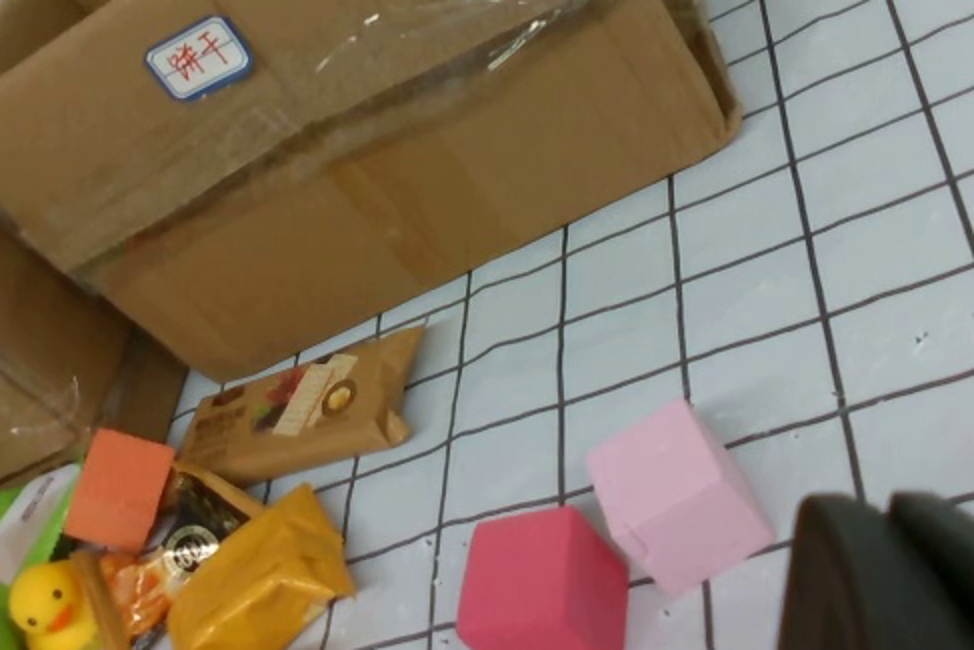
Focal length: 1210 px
Side to side, the width of the pink cube is about 0.042 m.
The depth of the pink cube is 0.343 m.
